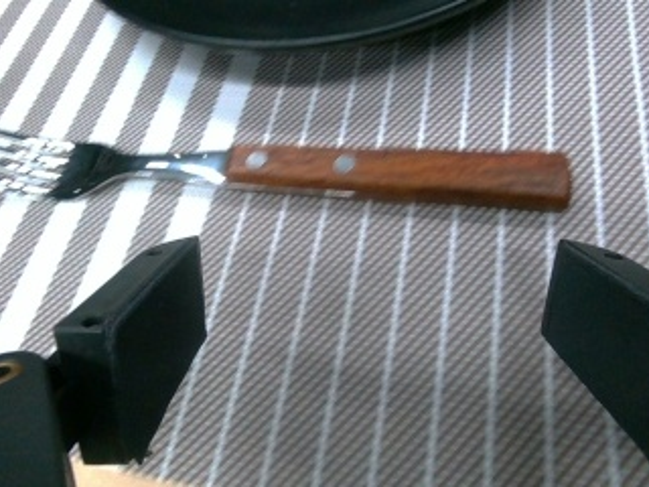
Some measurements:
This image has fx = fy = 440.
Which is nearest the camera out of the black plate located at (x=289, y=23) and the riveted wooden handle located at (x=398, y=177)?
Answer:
The riveted wooden handle.
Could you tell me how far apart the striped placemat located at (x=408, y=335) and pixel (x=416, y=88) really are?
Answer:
84 mm.
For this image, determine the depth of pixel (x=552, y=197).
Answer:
116 mm.
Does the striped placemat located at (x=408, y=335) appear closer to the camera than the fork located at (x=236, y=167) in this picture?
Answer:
Yes.
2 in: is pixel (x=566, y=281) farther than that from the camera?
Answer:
Yes.
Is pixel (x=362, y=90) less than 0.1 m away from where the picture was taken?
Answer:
No.
